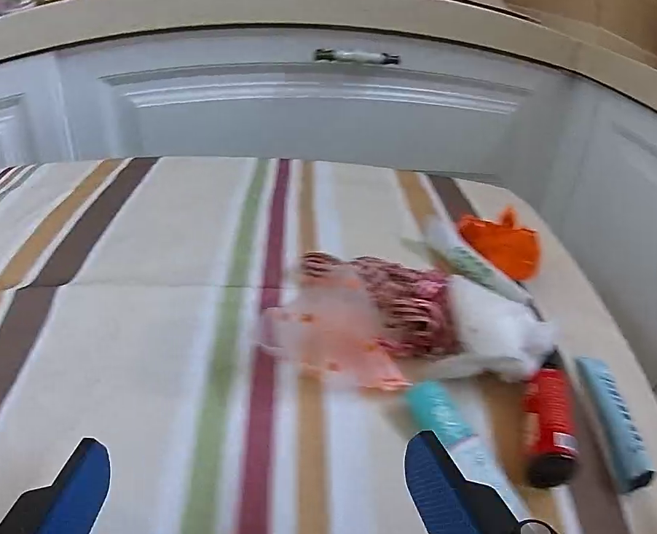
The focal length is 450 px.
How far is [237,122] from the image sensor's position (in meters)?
0.583

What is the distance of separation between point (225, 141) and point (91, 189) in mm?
276

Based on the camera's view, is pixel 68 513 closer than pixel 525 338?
Yes

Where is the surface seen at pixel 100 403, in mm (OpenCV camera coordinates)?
(-98, 58, 169)

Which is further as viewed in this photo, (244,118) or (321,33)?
(244,118)

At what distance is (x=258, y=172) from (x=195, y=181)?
0.187 feet

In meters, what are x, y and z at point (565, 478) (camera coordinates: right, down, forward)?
(0.101, 0.081, 0.149)

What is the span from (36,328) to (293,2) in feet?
1.588

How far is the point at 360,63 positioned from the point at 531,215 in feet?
1.031

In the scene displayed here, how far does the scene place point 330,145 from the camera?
0.639m

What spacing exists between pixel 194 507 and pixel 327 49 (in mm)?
557

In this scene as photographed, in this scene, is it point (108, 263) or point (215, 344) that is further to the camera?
point (108, 263)

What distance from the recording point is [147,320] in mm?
216

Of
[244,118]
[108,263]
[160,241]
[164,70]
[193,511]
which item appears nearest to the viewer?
[193,511]

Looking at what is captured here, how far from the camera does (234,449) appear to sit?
160 mm

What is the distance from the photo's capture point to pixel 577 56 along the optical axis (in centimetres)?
61.7

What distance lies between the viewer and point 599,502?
151mm

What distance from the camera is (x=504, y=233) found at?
266 millimetres

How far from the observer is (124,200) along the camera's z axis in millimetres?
330

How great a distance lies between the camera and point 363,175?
0.400m

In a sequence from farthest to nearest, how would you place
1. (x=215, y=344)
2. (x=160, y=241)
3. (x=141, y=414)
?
1. (x=160, y=241)
2. (x=215, y=344)
3. (x=141, y=414)

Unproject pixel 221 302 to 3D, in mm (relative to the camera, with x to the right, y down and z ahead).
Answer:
(-57, 19, 233)

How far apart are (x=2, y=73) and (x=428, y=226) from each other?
543 mm
